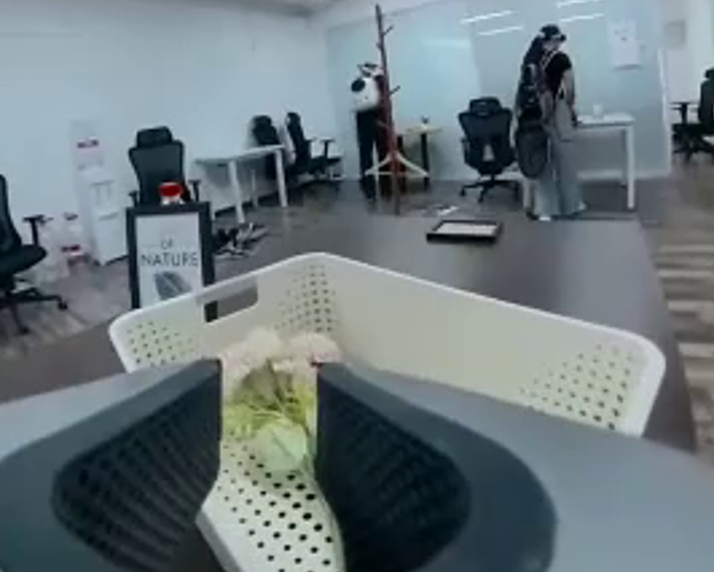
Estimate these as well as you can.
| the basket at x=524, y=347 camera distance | 0.32 m |
